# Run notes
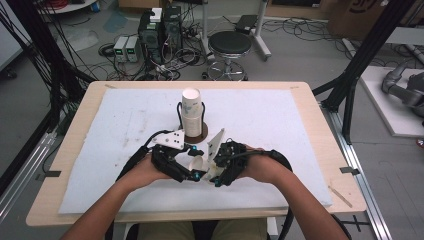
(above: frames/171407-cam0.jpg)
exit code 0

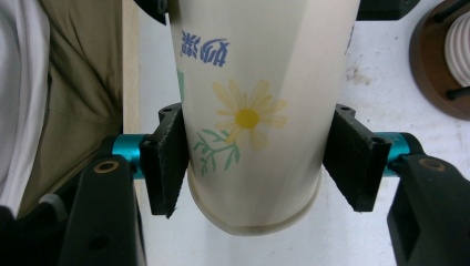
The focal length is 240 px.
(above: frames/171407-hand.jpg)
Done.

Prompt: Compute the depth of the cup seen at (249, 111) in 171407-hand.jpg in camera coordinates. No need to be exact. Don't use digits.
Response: eight centimetres

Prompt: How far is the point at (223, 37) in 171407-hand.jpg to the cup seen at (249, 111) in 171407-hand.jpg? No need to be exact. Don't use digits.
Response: two centimetres

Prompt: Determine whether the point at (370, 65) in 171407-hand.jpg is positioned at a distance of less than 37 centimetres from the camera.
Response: yes

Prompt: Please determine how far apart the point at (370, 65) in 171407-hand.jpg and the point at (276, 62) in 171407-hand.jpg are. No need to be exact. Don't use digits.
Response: seventeen centimetres

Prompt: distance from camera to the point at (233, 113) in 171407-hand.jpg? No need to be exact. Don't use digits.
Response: eight centimetres

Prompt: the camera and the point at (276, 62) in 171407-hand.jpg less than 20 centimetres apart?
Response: yes

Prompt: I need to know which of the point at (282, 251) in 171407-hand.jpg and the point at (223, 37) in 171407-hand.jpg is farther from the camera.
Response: the point at (282, 251) in 171407-hand.jpg

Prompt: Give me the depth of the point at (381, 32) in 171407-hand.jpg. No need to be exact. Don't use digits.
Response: twenty centimetres

